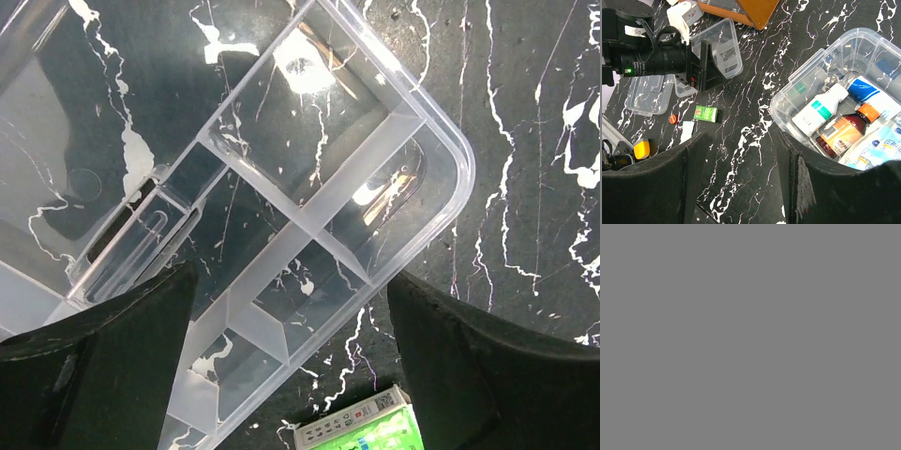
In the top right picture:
> How far is the green box located at (705,114) away from the white bottle located at (821,109)?
[1] 262 mm
[2] 129 mm
[3] 535 mm
[4] 63 mm
1
> In this picture, how far from the camera is the white bottle located at (821,109)?
[1] 211 mm
[2] 307 mm
2
> is the amber bottle located at (845,130) further away than 400 mm from cam
[1] Yes
[2] No
2
> Let me know whether the green box located at (705,114) is farther from the camera than 200 mm.
[1] Yes
[2] No
1
> Distance of point (730,76) from the lens?
[1] 226 mm
[2] 1795 mm
[3] 450 mm
[4] 899 mm
3
> Along the viewing direction, how far away is point (644,31)?
[1] 77 mm
[2] 279 mm
[3] 182 mm
[4] 119 mm
2
